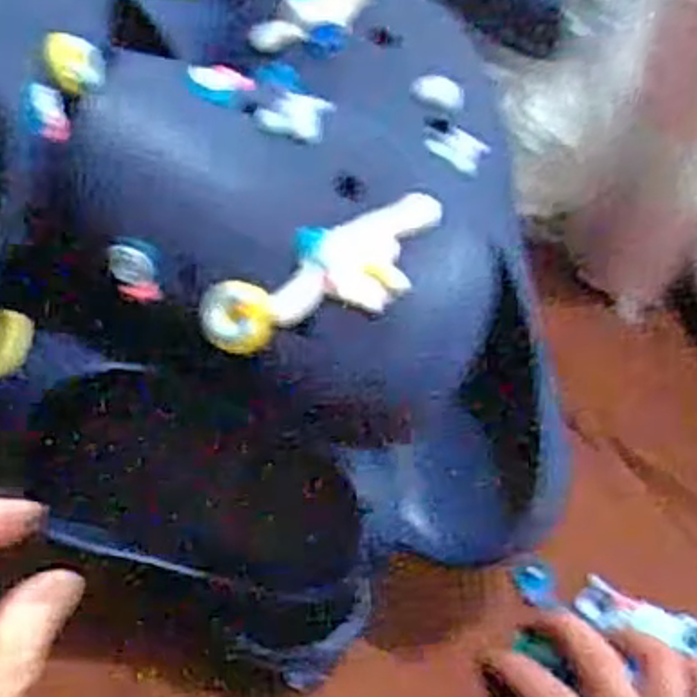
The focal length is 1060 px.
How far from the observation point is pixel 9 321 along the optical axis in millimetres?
419

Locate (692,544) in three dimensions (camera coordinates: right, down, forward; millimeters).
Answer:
(178, 102, 558)

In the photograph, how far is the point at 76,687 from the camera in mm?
462

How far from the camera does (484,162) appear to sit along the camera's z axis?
0.460 metres

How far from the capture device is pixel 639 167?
61.4cm

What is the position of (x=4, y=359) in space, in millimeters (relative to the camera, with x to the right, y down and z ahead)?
(-138, 4, 419)

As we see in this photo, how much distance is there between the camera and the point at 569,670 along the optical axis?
468mm

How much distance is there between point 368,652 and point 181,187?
0.757 feet

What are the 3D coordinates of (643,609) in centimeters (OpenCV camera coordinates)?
(14.5, 12.9, 52.3)

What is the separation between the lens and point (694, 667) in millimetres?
466

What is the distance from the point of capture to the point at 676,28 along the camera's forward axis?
0.568 meters

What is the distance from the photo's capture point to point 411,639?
0.493 m

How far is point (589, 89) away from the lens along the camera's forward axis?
0.630 m
